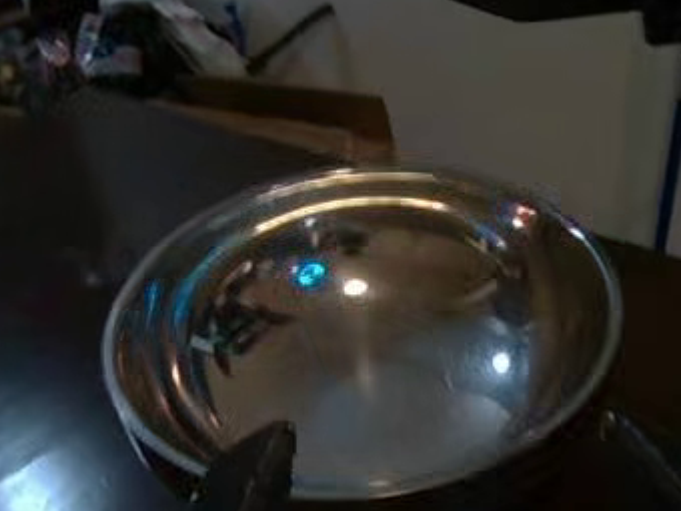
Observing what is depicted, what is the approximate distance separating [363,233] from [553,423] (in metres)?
0.14

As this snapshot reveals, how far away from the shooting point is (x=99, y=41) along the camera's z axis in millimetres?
1353

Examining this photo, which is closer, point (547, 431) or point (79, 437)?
point (547, 431)

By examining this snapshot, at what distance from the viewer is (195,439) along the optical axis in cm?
26.4

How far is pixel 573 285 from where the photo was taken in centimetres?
27.9

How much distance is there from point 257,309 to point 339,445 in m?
0.07

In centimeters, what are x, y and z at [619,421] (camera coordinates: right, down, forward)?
(3.4, 2.0, 9.8)

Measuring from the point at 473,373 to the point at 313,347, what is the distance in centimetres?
6.3

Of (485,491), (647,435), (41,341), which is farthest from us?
(41,341)

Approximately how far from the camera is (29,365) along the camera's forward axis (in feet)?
1.13

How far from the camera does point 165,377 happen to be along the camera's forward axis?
0.28m

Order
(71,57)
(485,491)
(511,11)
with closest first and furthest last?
(485,491) < (511,11) < (71,57)

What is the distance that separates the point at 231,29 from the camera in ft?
4.64

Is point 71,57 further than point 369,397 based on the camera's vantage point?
Yes

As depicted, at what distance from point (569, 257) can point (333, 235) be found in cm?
9.8

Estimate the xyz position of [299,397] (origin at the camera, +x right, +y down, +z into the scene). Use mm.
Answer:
(-15, 52, 295)

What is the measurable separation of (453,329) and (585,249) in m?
0.06

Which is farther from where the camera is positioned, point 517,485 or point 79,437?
point 79,437

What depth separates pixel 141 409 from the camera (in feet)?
0.83

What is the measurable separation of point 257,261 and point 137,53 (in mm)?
1088

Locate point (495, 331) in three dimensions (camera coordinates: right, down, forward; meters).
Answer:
(0.058, 0.028, 0.300)

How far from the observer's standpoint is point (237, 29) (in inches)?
56.31

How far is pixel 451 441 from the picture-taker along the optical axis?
26.8 cm
